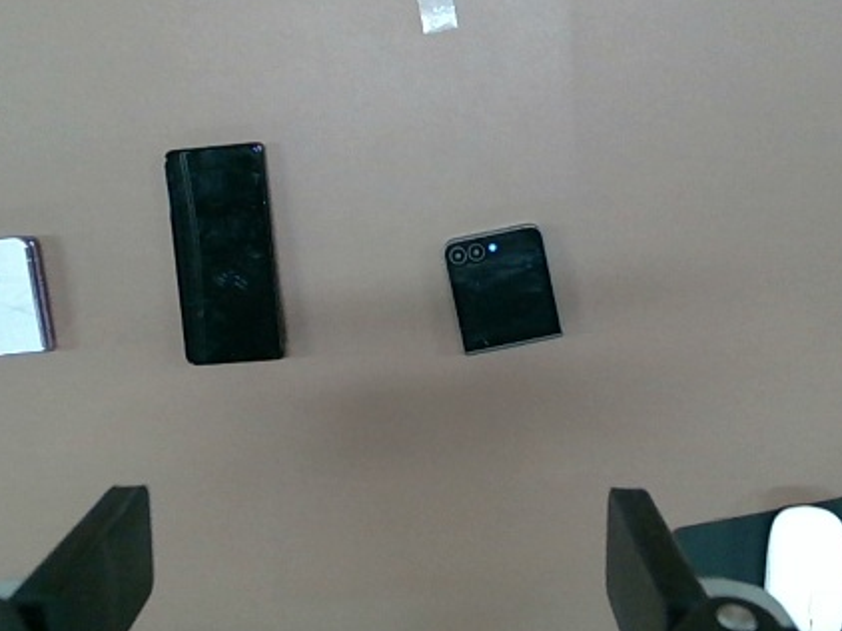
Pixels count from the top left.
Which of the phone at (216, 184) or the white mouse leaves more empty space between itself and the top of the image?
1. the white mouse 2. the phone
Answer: 1.
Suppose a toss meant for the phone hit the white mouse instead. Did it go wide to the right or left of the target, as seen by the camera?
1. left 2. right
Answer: 2.
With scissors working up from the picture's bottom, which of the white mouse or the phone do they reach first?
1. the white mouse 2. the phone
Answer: 1.
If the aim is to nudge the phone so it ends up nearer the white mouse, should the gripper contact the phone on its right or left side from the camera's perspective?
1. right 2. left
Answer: 2.
